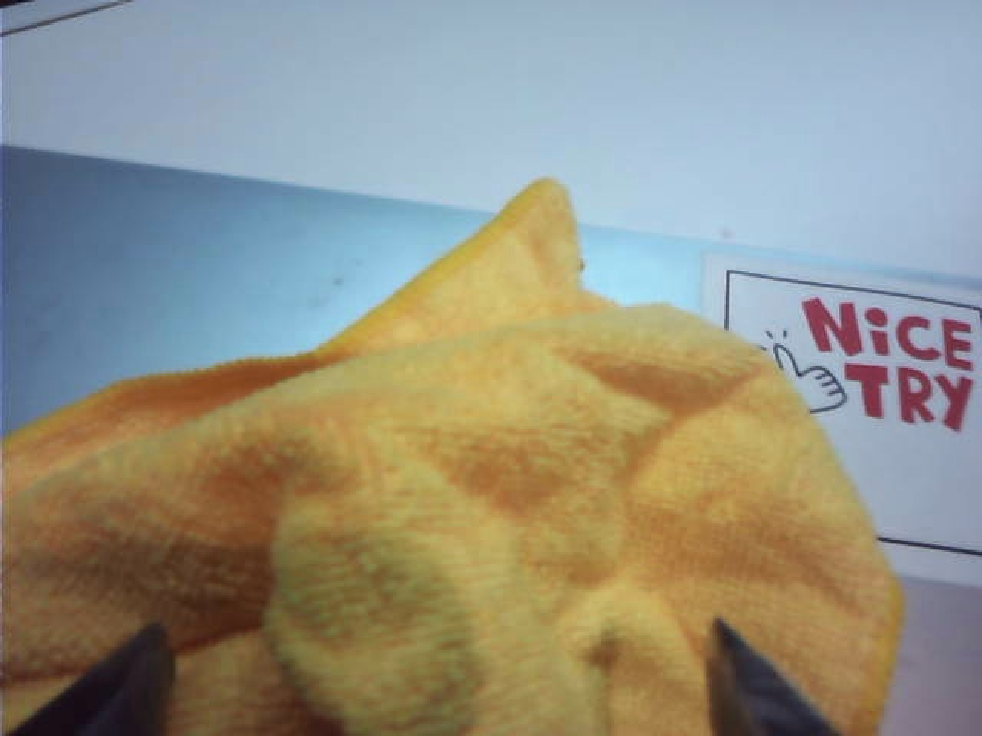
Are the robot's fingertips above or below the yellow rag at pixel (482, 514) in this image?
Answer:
Below.
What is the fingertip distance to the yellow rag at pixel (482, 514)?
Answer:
26 millimetres.
